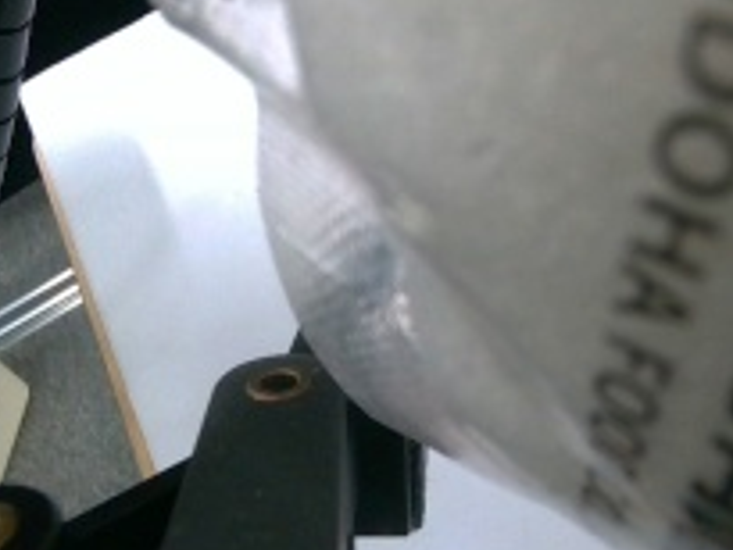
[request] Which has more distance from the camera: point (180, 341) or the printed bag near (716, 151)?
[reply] point (180, 341)
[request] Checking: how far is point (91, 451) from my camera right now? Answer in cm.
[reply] 117.4 cm
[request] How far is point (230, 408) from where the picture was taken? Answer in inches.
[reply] 3.5 in
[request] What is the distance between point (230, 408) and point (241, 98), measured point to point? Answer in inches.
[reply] 10.3 in
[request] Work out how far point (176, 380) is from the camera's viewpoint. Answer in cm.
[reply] 26.3 cm
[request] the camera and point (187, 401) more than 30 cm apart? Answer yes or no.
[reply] no
